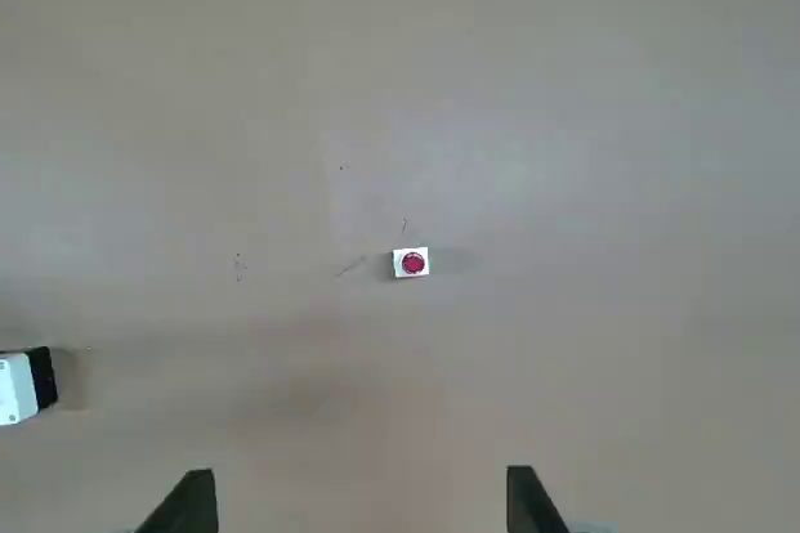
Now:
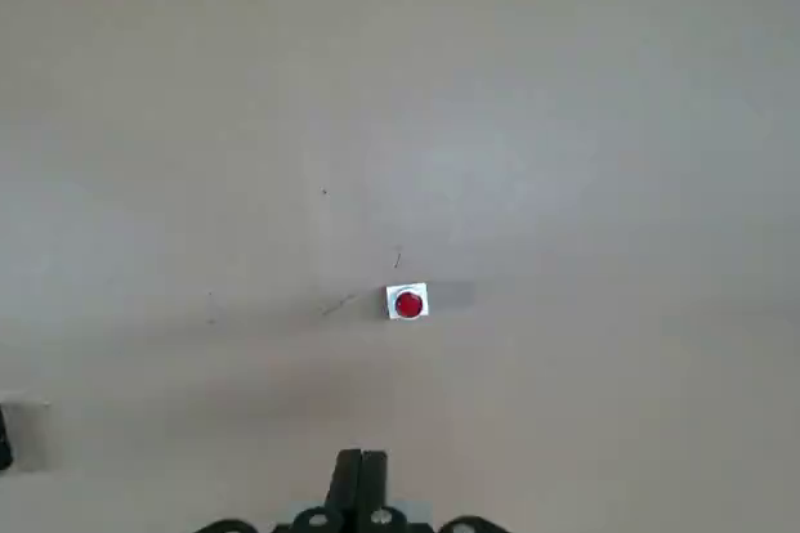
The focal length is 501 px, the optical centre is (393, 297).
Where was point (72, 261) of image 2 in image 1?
[117, 221]
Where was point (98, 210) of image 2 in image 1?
[142, 176]
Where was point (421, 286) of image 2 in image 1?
[424, 249]
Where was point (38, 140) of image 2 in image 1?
[91, 114]
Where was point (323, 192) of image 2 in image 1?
[341, 166]
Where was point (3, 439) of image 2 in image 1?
[51, 379]
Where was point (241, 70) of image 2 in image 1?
[272, 57]
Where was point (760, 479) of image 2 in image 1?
[716, 428]
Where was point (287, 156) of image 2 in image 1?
[310, 133]
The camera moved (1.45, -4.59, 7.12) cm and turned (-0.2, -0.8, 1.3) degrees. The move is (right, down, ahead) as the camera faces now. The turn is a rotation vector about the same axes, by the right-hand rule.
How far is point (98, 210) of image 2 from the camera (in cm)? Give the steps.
Same point in image 1: (142, 176)
Lens distortion: small
Corrected for the turn = (142, 176) rotated by (0.2, 0.8, -1.3) degrees = (148, 181)
Disparity in x = 148 − 98 = 50 px
Pixels from centre = 148 − 393 = -245 px
Depth = (focal length × move right − pixels from centre × move ahead) ÷ disparity = (501 × 1.45 − (-245) × 7.12) ÷ 50 = (726.45 − (-1744.4)) ÷ 50 = 2470.85 ÷ 50 = 49.4 cm
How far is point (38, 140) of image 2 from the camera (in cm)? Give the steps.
Same point in image 1: (91, 114)
Lens distortion: small
Corrected for the turn = (91, 114) rotated by (0.2, 0.8, -1.3) degrees = (96, 120)
Disparity in x = 96 − 38 = 58 px
Pixels from centre = 96 − 393 = -297 px
Depth = (focal length × move right − pixels from centre × move ahead) ÷ disparity = (501 × 1.45 − (-297) × 7.12) ÷ 58 = (726.45 − (-2114.64)) ÷ 58 = 2841.09 ÷ 58 = 49.0 cm
